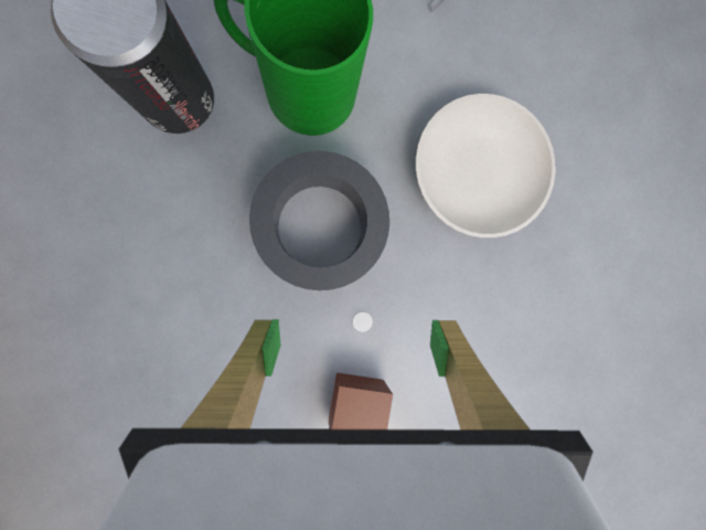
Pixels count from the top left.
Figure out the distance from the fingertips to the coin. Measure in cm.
23.7
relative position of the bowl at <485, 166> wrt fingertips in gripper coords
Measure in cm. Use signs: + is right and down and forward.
(12.5, -0.7, 27.4)
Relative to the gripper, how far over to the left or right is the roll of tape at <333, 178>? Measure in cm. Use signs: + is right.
-1.8
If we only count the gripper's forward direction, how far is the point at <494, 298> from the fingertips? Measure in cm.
22.5
